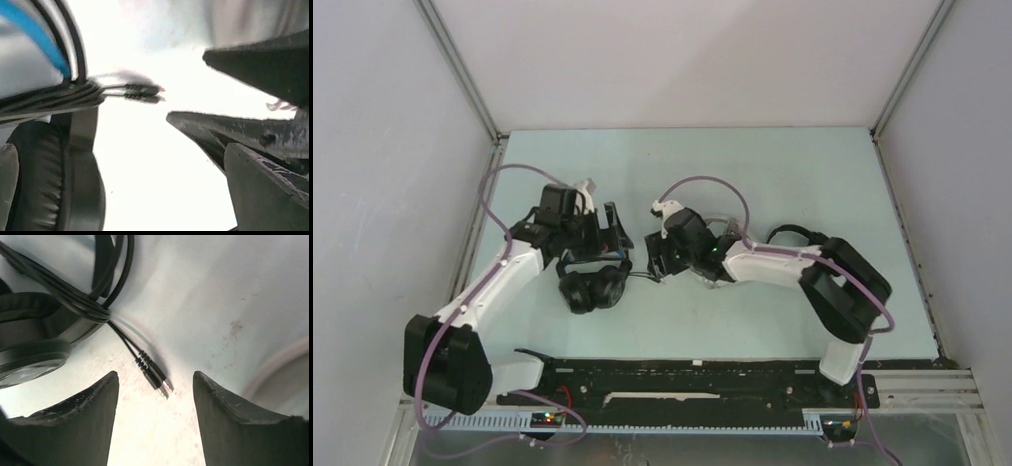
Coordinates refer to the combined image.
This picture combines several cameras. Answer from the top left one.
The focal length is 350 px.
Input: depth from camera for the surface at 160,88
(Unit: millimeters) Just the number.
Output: 302
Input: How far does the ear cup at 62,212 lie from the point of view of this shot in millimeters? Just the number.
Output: 174
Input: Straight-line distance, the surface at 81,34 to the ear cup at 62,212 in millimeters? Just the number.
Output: 133
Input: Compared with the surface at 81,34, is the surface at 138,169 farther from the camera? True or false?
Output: True
